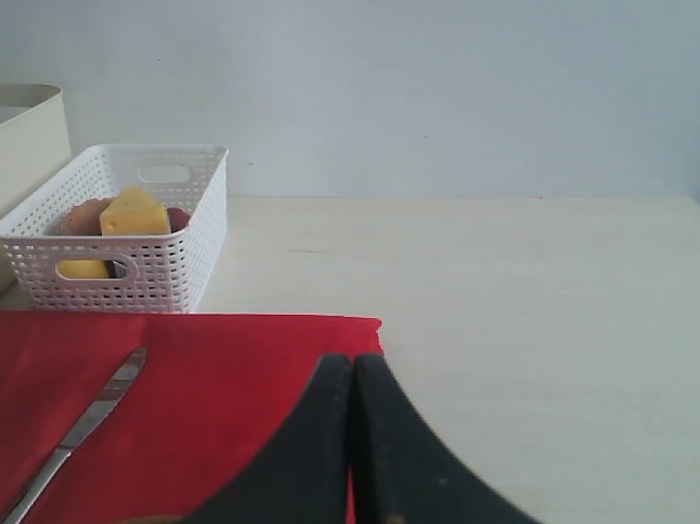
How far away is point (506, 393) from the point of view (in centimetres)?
41.4

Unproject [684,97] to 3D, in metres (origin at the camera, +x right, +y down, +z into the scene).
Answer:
(0.374, -0.184, 0.632)

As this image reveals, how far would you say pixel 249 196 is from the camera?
70.9 centimetres

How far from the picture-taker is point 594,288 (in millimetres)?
533

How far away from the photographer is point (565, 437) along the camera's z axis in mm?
379

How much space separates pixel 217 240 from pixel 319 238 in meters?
0.109

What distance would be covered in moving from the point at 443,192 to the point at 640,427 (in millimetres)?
381

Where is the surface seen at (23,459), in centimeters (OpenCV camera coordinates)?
(-19.7, 11.9, 34.8)

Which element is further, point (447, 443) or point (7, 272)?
point (7, 272)

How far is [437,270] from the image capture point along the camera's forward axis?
558 mm

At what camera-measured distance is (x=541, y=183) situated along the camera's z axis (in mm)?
695

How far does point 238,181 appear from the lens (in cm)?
70.0

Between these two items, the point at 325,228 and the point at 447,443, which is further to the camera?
the point at 325,228

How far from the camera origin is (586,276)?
550 millimetres

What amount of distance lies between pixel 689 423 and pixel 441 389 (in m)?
0.165

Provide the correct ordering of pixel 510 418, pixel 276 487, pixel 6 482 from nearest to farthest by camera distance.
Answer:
pixel 276 487, pixel 6 482, pixel 510 418

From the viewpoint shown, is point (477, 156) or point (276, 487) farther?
point (477, 156)

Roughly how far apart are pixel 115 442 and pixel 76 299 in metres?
0.143

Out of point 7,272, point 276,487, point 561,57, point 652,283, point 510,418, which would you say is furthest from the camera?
point 561,57

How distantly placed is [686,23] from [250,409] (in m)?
0.583

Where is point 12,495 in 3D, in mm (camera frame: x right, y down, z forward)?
(-190, 132, 326)

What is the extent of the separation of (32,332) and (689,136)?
703mm

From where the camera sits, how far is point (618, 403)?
0.407 meters
